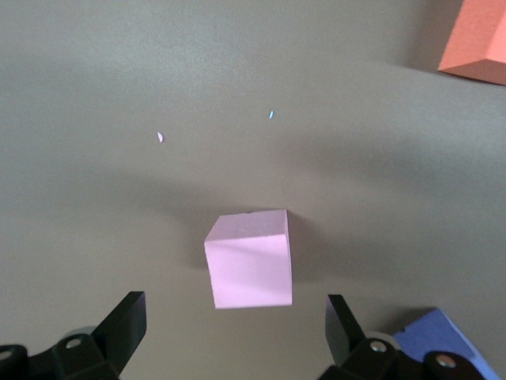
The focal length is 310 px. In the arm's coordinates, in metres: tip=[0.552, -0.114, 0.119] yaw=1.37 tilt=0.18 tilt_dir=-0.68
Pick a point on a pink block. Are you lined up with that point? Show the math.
Pink block: pixel (247, 245)
Where the gripper would land: (249, 253)
Error right in the image ≈ -0.001 m
Error up in the image ≈ 0.006 m
Image right, in the arm's axes = (cos(yaw), sin(yaw)) = (cos(1.37), sin(1.37)) = (0.199, 0.980)
Image up, in the arm's axes = (-sin(yaw), cos(yaw)) = (-0.980, 0.199)
Move = error right × image right + error up × image up = -0.001 × (0.199, 0.980) + 0.006 × (-0.980, 0.199) = (-0.006, 0.000) m
Target = tip + move = (0.552, -0.114) + (-0.006, 0.000) = (0.546, -0.114) m
Distance to move = √((-0.006)² + 0.000²) = 0.006 m
Lined up (within 0.02 m)? 0.006 < 0.02, so yes
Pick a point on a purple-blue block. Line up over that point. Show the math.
Purple-blue block: pixel (432, 332)
Where the gripper would land: (249, 253)
Error right in the image ≈ 0.164 m
Error up in the image ≈ -0.096 m
Image right, in the arm's axes = (cos(yaw), sin(yaw)) = (cos(1.37), sin(1.37)) = (0.199, 0.980)
Image up, in the arm's axes = (-sin(yaw), cos(yaw)) = (-0.980, 0.199)
Move = error right × image right + error up × image up = 0.164 × (0.199, 0.980) + (-0.096) × (-0.980, 0.199) = (0.127, 0.142) m
Target = tip + move = (0.552, -0.114) + (0.127, 0.142) = (0.679, 0.028) m
Distance to move = √(0.127² + 0.142²) = 0.191 m
Already lined up (within 0.02 m)? 0.191 ≥ 0.02, so no
